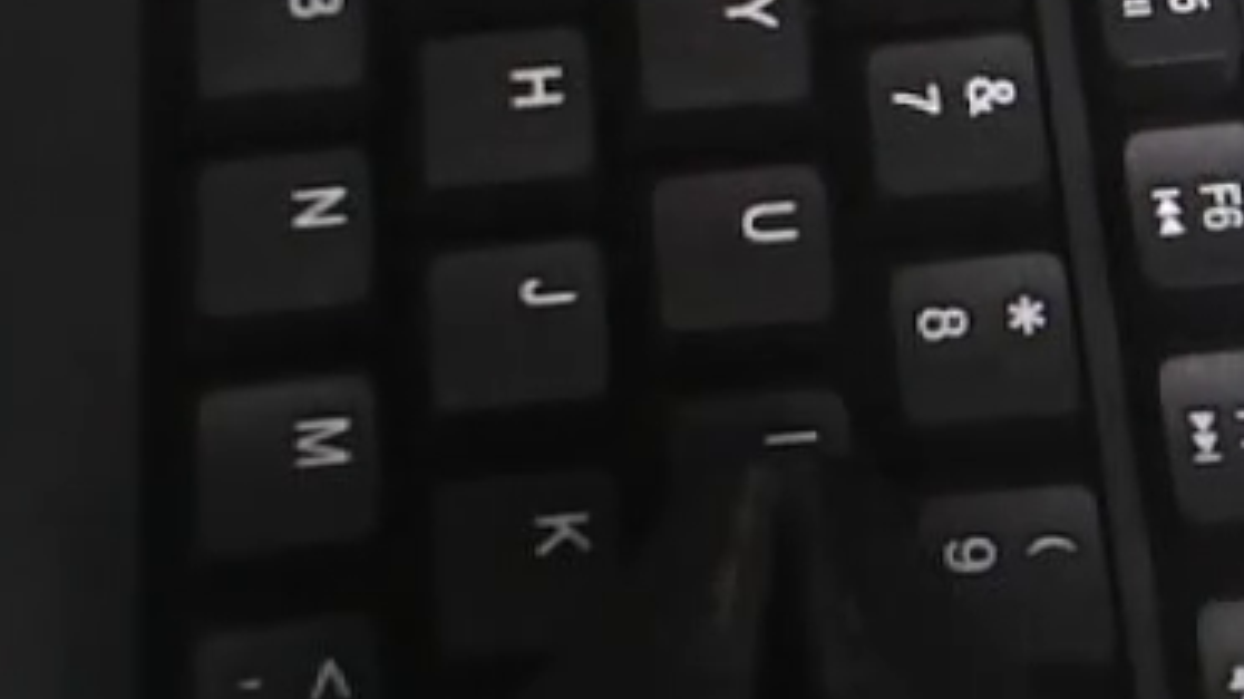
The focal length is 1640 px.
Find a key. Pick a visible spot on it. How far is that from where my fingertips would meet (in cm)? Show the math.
Where the fingertips would meet: at (780, 667), depth ~ 12.0 cm
Key: at (282, 446), depth ~ 13.3 cm
Forward = object depth - fingertip depth = 13.3 - 12.0 = 1.3 cm
Right of the fingertips ~ -4.0 cm
Down from the fingertips ~ -1.4 cm
Distance = sqrt(forward**2 + right**2 + down**2) = sqrt(1.3**2 + (-4.0)**2 + (-1.4)**2) = 4.4 cm
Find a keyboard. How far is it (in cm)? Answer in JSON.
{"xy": [476, 1], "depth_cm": 14.4}
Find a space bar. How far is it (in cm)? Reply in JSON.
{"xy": [38, 673], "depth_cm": 13.1}
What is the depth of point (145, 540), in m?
0.133
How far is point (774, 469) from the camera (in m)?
0.114
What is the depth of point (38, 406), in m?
0.136
